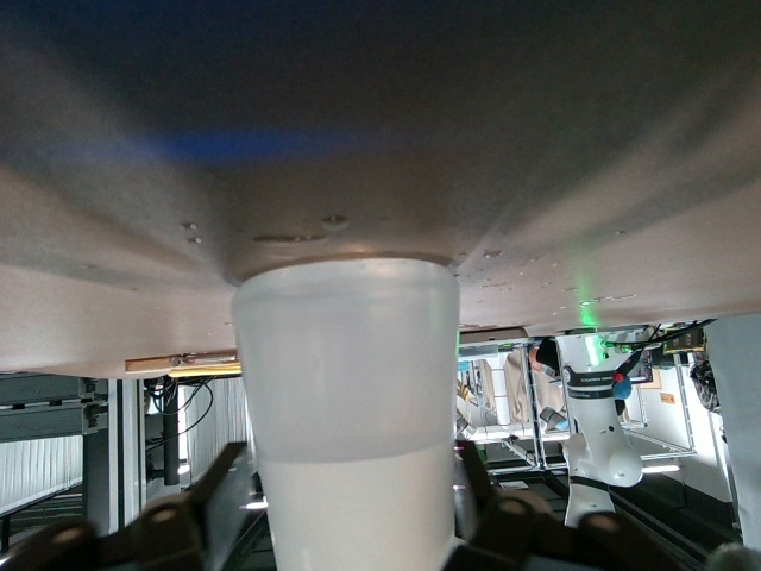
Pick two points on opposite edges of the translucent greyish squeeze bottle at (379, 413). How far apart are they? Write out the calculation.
Actual size ≈ 5.8 cm
Endpoints: (249, 413), (453, 413)
Size in pixels = 453 - 249 = 204 px
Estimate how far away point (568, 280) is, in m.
0.203
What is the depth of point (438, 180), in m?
0.073
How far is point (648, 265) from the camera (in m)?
0.182
